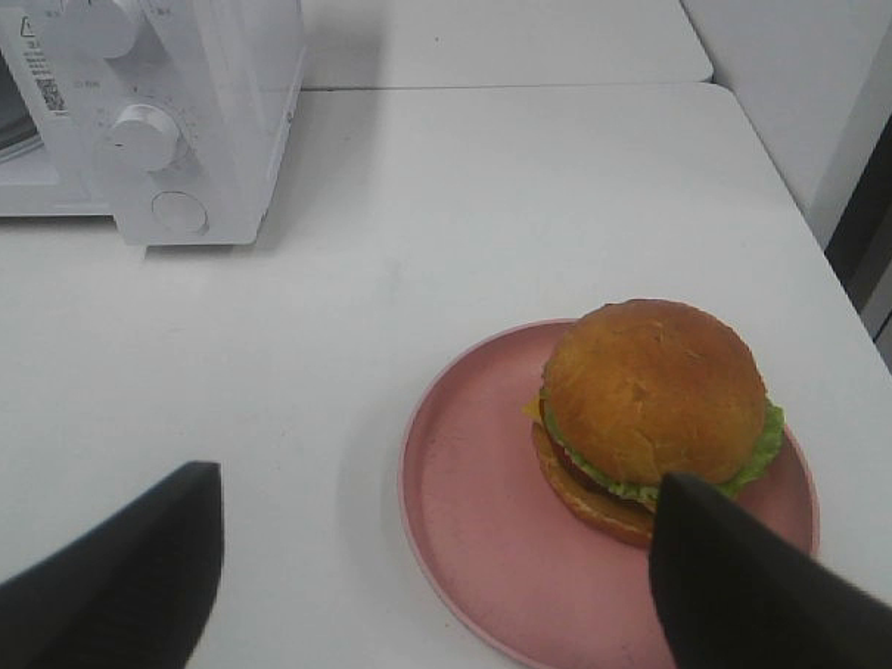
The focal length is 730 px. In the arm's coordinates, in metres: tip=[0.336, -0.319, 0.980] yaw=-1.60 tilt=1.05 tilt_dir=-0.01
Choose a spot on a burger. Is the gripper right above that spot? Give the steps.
Burger: pixel (655, 405)
Spot straight below the gripper: below the image
Error right in the image ~ 0.092 m
Error up in the image ~ 0.124 m
Image right, in the arm's axes = (cos(yaw), sin(yaw)) = (cos(-1.60), sin(-1.60)) = (-0.029, -1.000)
Image up, in the arm's axes = (-sin(yaw), cos(yaw)) = (1.000, -0.029)
Move = error right * image right + error up * image up = 0.092 * (-0.029, -1.000) + 0.124 * (1.000, -0.029) = (0.121, -0.096) m
Target = tip + move = (0.336, -0.319) + (0.121, -0.096) = (0.457, -0.415) m
Length of the move = sqrt(0.121**2 + (-0.096)**2) = 0.154 m
Lined up (within 0.02 m)? 0.154 >= 0.02, so no
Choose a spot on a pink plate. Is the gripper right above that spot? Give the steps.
Pink plate: pixel (482, 509)
Spot straight below the gripper: below the image
Error right in the image ~ 0.021 m
Error up in the image ~ 0.118 m
Image right, in the arm's axes = (cos(yaw), sin(yaw)) = (cos(-1.60), sin(-1.60)) = (-0.029, -1.000)
Image up, in the arm's axes = (-sin(yaw), cos(yaw)) = (1.000, -0.029)
Move = error right * image right + error up * image up = 0.021 * (-0.029, -1.000) + 0.118 * (1.000, -0.029) = (0.117, -0.024) m
Target = tip + move = (0.336, -0.319) + (0.117, -0.024) = (0.453, -0.343) m
Length of the move = sqrt(0.117**2 + (-0.024)**2) = 0.119 m
Lined up (within 0.02 m)? 0.119 >= 0.02, so no
